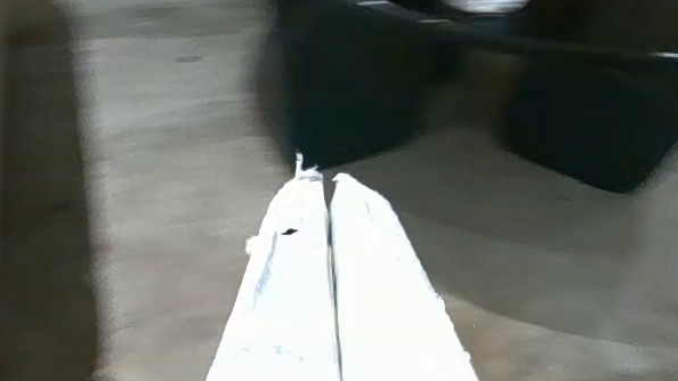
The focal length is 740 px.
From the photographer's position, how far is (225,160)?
1.147 m

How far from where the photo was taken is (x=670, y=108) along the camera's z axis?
1080 millimetres

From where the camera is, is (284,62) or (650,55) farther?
(284,62)

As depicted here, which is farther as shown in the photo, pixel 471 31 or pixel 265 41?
pixel 265 41

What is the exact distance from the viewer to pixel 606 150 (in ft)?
3.810

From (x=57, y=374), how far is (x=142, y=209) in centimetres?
29.1

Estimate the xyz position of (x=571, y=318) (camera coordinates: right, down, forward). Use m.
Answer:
(0.301, 0.171, 0.999)

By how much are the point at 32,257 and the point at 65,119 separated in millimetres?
301

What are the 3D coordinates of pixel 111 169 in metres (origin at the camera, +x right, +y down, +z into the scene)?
(-0.349, -0.031, 1.098)

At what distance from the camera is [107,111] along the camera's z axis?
120.0 cm

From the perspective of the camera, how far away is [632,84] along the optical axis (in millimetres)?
1072

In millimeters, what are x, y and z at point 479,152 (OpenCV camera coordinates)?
(223, -59, 1235)

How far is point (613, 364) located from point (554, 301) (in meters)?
0.110

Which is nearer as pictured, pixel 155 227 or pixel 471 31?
pixel 471 31

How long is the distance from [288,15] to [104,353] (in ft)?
1.560

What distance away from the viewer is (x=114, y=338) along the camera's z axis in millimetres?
882

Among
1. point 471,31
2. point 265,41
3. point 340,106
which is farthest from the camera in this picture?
point 265,41

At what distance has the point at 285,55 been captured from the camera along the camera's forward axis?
969mm

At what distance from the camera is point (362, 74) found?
103.5 cm

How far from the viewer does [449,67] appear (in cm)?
137.4

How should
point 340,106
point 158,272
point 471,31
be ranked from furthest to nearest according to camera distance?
point 340,106 → point 158,272 → point 471,31

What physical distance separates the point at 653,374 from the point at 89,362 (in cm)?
69.7

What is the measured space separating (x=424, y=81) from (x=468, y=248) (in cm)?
26.1
